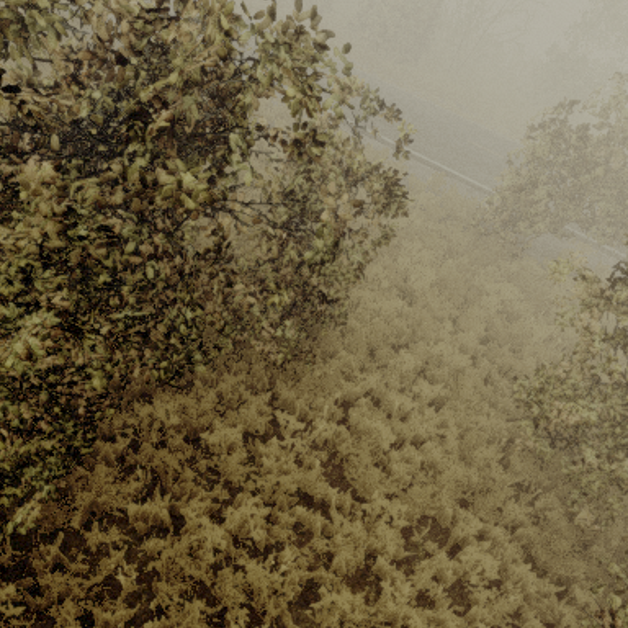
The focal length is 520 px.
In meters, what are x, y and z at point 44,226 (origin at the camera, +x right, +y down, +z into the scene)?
(-1.49, -0.47, 2.90)

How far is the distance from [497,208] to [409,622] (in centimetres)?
1089

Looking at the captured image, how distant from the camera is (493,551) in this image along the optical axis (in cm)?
681

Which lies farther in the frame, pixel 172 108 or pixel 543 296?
pixel 543 296

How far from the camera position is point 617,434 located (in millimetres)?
6853

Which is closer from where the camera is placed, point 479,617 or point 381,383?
point 479,617

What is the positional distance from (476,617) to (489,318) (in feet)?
21.8

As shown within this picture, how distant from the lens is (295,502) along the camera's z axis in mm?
6500

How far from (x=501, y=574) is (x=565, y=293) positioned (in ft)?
27.5

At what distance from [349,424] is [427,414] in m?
1.32

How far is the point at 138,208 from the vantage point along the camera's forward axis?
404 cm

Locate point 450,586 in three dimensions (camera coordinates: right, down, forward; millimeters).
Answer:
(1726, 3468, 6352)

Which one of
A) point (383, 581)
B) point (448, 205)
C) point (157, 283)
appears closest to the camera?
point (157, 283)

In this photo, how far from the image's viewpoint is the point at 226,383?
736 centimetres

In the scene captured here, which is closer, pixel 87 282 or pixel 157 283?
pixel 87 282

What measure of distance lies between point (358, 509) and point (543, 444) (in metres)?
3.38

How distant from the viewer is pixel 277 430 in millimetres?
7517

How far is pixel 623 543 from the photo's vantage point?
7361 mm

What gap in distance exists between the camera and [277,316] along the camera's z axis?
7.53 metres

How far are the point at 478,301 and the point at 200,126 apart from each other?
8.80 m

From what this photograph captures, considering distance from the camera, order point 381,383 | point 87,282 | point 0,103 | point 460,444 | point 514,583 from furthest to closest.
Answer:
point 381,383 > point 460,444 > point 514,583 > point 87,282 > point 0,103

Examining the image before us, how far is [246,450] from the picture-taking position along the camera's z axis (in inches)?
275

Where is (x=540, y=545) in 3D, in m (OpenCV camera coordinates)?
(3.06, 3.16, 6.91)
